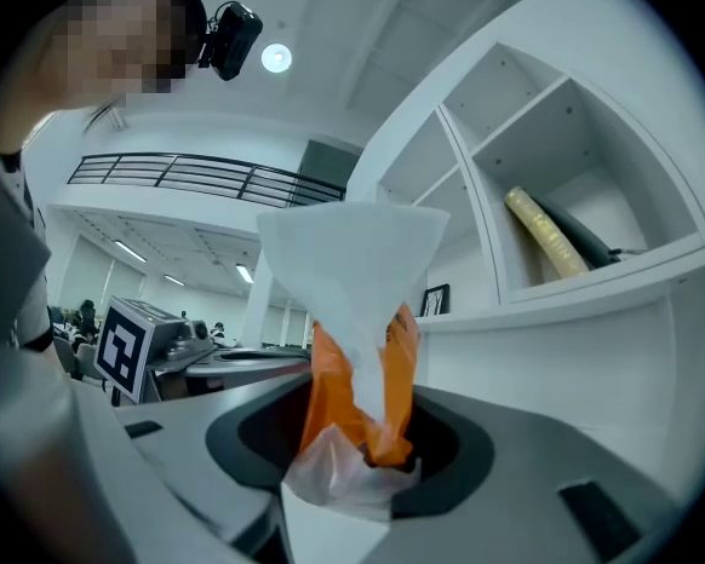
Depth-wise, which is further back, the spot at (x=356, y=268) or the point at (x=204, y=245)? The point at (x=204, y=245).
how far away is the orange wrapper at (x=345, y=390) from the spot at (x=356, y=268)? 2.1 inches.
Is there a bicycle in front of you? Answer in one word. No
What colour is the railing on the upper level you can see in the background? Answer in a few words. Black
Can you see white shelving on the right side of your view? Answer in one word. Yes
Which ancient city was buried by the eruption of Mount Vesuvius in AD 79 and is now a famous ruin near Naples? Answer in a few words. Pompeii
